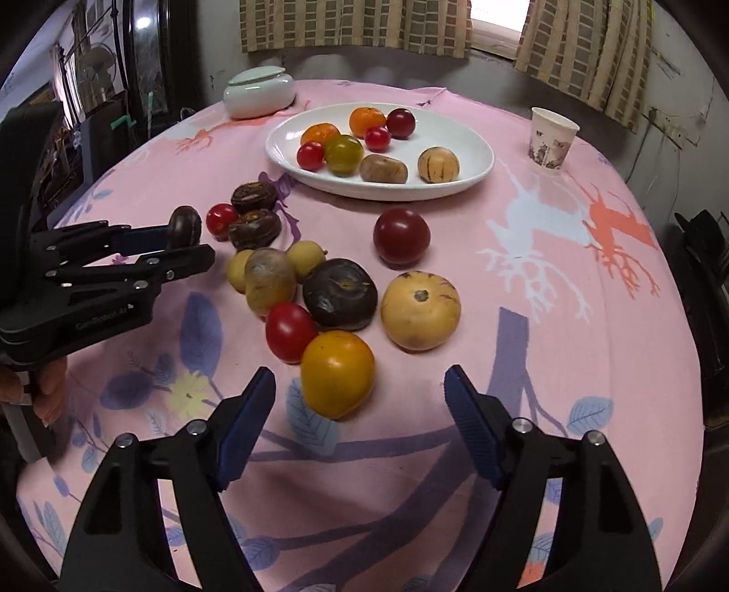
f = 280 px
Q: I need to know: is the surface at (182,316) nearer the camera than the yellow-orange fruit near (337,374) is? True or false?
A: False
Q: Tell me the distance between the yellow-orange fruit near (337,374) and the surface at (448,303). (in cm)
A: 6.9 cm
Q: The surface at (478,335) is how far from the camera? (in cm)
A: 16.6 cm
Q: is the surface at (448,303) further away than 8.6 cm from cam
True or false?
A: True
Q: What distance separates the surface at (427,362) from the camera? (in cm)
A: 15.6 cm
